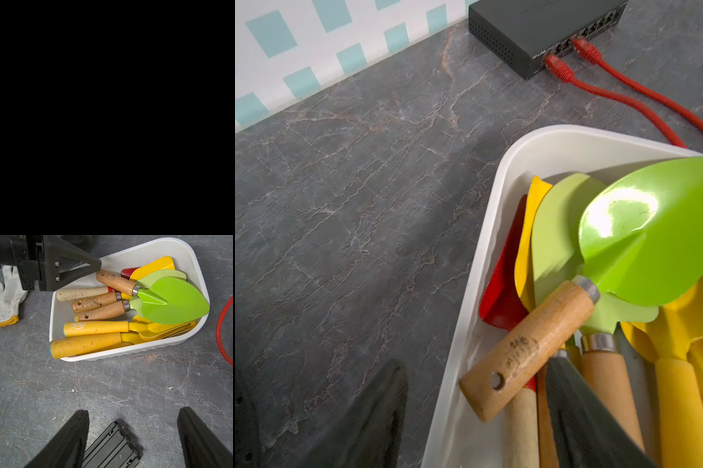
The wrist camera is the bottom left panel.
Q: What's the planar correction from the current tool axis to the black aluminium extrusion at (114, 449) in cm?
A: left by 3 cm, down by 14 cm
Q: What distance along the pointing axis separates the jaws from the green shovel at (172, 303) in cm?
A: 15 cm
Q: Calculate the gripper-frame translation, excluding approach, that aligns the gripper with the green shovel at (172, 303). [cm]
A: right by 6 cm, up by 3 cm
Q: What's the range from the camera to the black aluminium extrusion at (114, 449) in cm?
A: 21 cm
